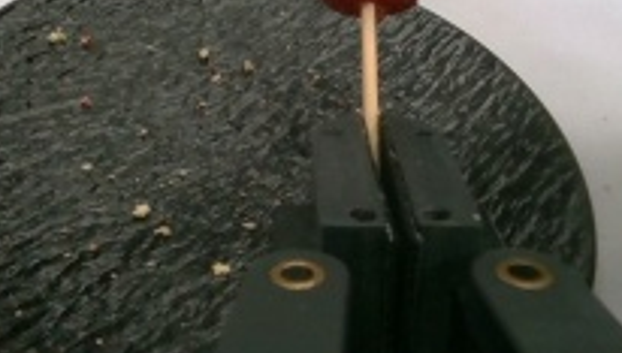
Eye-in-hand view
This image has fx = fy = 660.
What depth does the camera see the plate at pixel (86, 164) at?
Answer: The plate at pixel (86, 164) sits about 19.5 centimetres away.
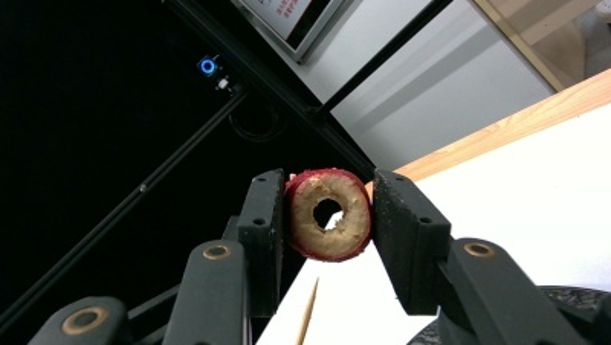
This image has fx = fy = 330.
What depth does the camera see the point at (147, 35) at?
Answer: The point at (147, 35) sits about 132.7 centimetres away.
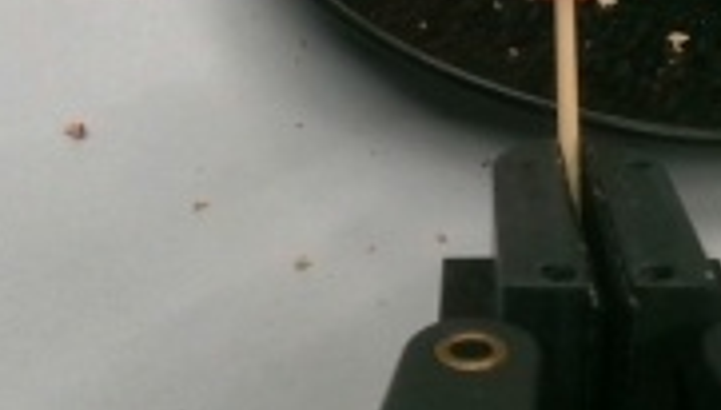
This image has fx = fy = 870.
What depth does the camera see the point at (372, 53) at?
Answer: The point at (372, 53) sits about 20.1 centimetres away.
